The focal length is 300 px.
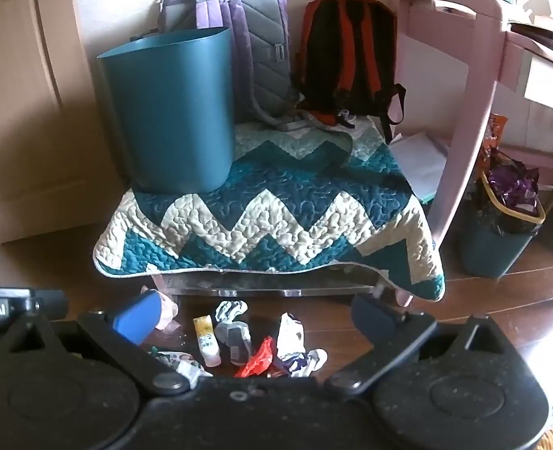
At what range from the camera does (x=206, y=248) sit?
1.970ft

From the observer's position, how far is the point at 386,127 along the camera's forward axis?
77.7 cm

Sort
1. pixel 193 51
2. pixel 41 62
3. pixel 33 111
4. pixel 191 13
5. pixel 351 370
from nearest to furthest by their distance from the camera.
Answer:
pixel 351 370 < pixel 193 51 < pixel 191 13 < pixel 41 62 < pixel 33 111

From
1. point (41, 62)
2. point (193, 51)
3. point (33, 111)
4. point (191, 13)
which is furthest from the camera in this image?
point (33, 111)

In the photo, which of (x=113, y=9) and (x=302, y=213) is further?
(x=113, y=9)

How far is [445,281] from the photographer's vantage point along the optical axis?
86.0cm

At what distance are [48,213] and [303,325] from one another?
3.565 feet

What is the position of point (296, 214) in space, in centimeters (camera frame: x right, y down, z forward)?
(3.6, -1.9, 54.8)

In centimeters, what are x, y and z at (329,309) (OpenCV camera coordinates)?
(15.1, 23.6, 81.0)

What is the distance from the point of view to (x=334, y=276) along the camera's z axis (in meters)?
0.756

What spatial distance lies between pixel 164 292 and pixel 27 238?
2.919ft

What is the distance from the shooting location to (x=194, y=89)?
0.417 m

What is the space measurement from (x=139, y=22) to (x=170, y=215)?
664 millimetres

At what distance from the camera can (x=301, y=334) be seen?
0.737 meters

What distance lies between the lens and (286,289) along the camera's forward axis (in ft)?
2.429

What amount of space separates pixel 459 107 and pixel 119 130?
1059 mm

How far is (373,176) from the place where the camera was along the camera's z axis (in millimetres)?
597

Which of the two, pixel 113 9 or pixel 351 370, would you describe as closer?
pixel 351 370

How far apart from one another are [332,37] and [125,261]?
30.09 inches

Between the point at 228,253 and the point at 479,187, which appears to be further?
the point at 479,187

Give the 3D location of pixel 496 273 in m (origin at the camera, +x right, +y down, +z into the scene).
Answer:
(0.762, 0.167, 0.819)

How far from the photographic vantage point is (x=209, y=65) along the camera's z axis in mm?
408

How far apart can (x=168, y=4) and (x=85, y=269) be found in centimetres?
89.3
